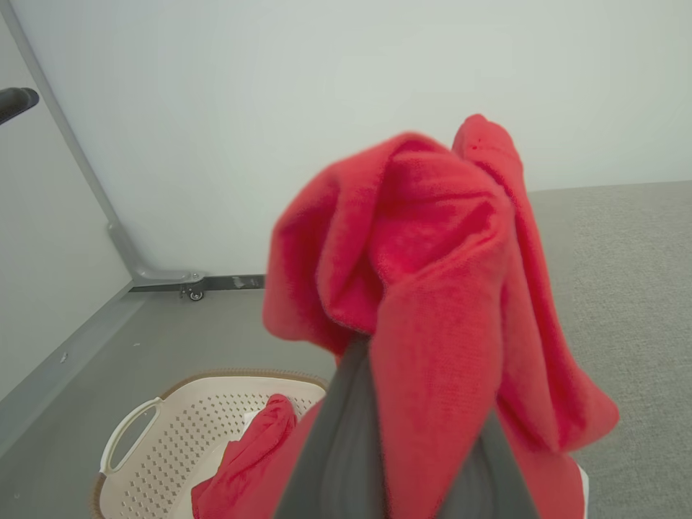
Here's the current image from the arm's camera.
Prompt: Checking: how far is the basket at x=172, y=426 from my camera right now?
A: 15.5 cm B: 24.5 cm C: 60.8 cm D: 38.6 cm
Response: C

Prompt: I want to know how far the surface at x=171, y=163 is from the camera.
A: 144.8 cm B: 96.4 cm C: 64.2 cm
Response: B

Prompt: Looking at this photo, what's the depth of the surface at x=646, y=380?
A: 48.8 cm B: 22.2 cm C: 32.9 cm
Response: B

